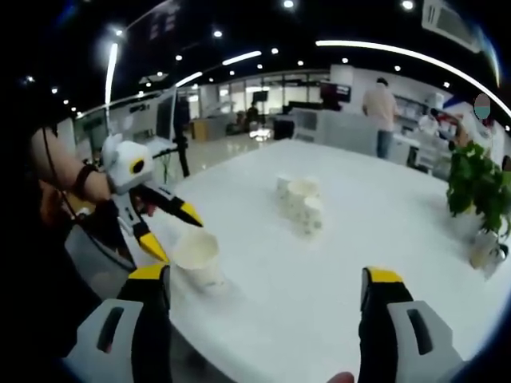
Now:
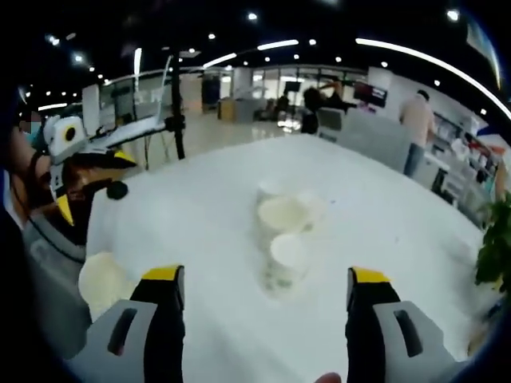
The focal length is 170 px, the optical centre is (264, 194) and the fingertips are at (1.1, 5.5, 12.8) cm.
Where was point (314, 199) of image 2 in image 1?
[316, 179]
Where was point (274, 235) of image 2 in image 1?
[302, 198]
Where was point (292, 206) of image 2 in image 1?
[304, 183]
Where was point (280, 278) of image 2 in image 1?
[315, 221]
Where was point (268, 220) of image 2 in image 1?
[295, 192]
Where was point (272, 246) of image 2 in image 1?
[305, 201]
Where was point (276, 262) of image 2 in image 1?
[311, 209]
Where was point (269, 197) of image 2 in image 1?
[288, 181]
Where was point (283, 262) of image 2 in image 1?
[315, 207]
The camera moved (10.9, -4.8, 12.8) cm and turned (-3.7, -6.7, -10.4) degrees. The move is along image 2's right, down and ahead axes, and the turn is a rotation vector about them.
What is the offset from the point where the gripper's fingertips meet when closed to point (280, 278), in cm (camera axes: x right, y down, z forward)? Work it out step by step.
Match in image 1: (315, 221)
Lens distortion: too large to triangulate
Estimated depth ≈ 18.8 cm
Right of the camera ≈ 2.0 cm
Down from the camera ≈ 10.3 cm
From the fingertips = (right, down, depth) - fingertips = (2.0, 10.3, 18.8) - (1.1, 5.5, 12.8) = (0.9, 4.8, 6.0) cm
Between the fingers? no
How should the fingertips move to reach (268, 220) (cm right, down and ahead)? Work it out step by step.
Match in image 1: (295, 192)
Lens distortion: small
Corrected for the turn = (295, 192) rotated by (3.7, 6.7, 10.4) degrees = (317, 188)
Disparity in x = 317 - 268 = 49 px
Pixels from centre = 317 - 264 = 53 px
Depth = (focal length × move right - pixels from centre × move ahead) / disparity = (170 × 10.9 - 53 × 12.8) / 49 = (1853 - 678.4) / 49 = 1174.6 / 49 = 24.0 cm
Right of the camera = (x - centre x) × depth / focal length = (268 - 264) × 24.0 / 170 = 0.6 cm
Down from the camera = (y - centre y) × depth / focal length = (220 - 194) × 24.0 / 170 = 3.7 cm
From the fingertips = (right, down, depth) - fingertips = (0.6, 3.7, 24.0) - (1.1, 5.5, 12.8) = (-0.5, -1.8, 11.2) cm
Between the fingers? no
